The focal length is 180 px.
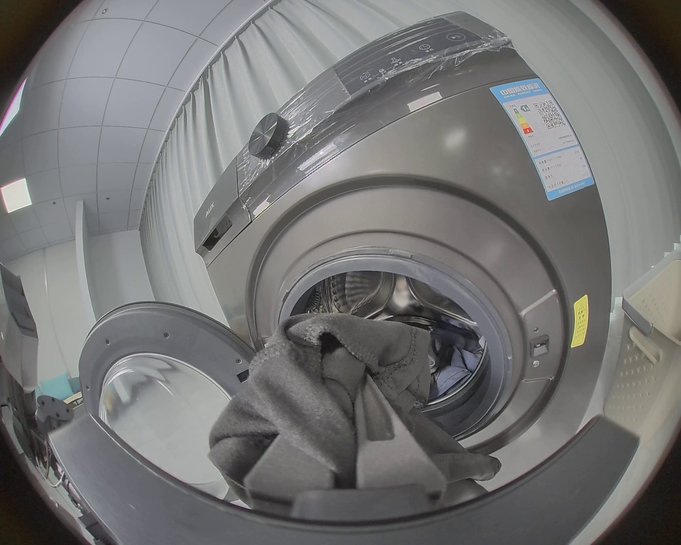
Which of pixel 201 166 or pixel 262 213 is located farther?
pixel 201 166

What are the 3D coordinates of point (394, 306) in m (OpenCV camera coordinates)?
(0.145, 0.091, 0.479)

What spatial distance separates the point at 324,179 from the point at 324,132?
0.051 meters

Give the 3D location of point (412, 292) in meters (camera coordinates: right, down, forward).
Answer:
(0.181, 0.052, 0.446)

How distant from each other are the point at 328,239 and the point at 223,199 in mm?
211

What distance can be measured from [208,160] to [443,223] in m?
1.627

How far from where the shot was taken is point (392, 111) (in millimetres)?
131

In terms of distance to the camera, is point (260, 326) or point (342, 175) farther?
point (260, 326)

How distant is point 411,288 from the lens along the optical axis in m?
0.446

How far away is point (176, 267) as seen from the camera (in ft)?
5.486

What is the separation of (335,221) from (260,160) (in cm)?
13.5

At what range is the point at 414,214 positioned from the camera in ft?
0.515

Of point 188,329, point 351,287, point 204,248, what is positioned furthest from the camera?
point 351,287

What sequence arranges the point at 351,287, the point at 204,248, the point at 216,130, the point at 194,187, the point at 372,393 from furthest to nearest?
the point at 194,187
the point at 216,130
the point at 351,287
the point at 204,248
the point at 372,393

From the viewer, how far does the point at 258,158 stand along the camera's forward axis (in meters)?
0.208

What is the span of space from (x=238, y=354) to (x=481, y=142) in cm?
40.8

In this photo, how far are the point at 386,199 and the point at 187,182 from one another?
199.5cm

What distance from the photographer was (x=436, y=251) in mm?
157

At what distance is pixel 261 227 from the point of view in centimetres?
23.7

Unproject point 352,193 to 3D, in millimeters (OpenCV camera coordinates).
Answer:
(11, -78, 175)

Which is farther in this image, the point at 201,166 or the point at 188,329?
the point at 201,166

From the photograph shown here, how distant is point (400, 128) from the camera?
134 millimetres

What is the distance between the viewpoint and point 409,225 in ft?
0.533
